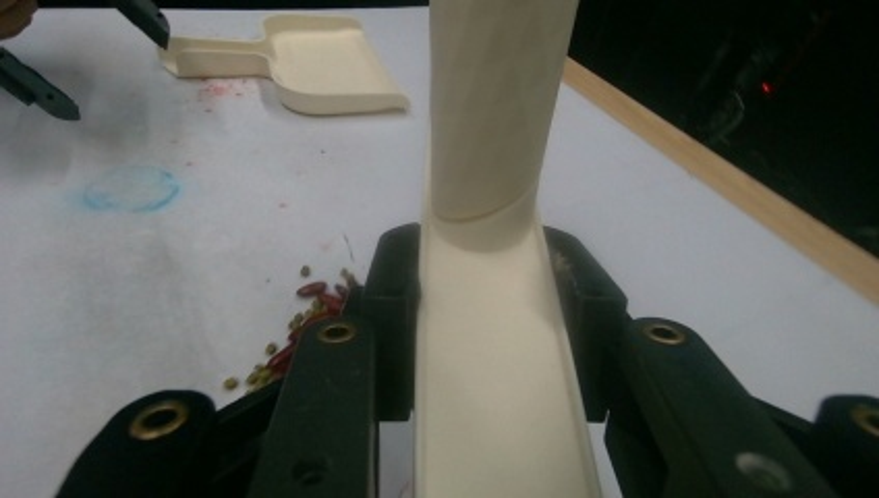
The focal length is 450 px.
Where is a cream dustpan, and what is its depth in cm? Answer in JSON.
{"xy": [312, 52], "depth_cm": 42.4}
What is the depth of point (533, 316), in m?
0.083
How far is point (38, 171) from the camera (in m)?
0.261
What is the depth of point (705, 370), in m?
0.063
